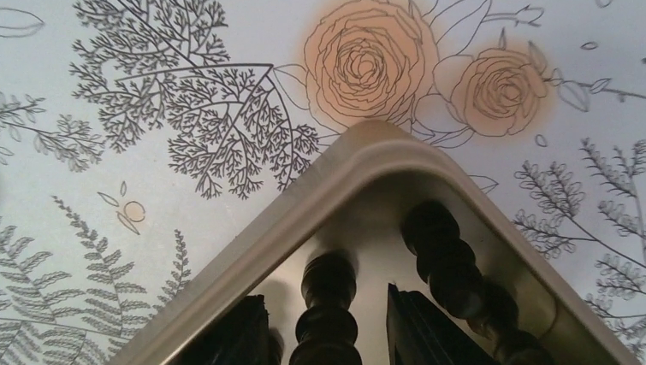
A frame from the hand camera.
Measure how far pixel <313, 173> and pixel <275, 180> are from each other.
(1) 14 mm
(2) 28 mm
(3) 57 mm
(1) 14 mm
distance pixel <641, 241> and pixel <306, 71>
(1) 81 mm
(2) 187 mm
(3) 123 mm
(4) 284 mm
(3) 123 mm
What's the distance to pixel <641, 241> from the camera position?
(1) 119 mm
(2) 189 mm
(1) 119 mm
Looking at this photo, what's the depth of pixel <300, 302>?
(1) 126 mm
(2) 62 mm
(1) 126 mm
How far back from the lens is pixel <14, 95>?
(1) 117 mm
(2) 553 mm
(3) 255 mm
(1) 117 mm
